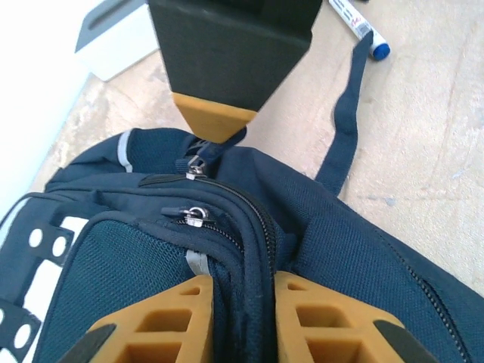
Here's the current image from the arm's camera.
If the hand keeps moving straight where it points, how far until the fingertips are level with the blue cap seen at (380, 51)?
1. 20 centimeters
2. 33 centimeters
3. 13 centimeters
4. 52 centimeters
Answer: 1. 20 centimeters
Tell me the sideways offset of the blue cap seen at (380, 51) relative to the end effector.
1. left by 12 centimeters
2. right by 12 centimeters
Answer: 2. right by 12 centimeters
image from the wrist: is it up or down to get on the blue cap seen at (380, 51)
1. up
2. down
Answer: 1. up
